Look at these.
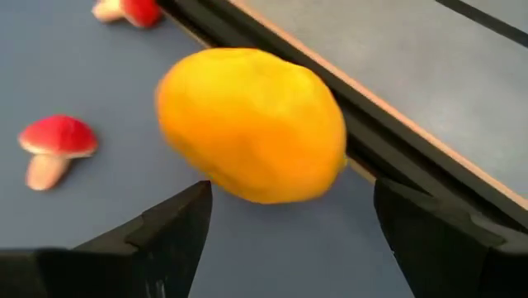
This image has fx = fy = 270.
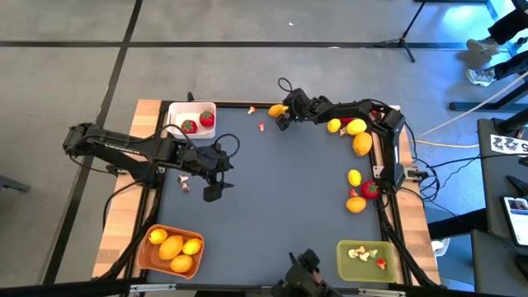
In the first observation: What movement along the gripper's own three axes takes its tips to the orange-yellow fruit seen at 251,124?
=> left by 1 cm, up by 3 cm and back by 2 cm
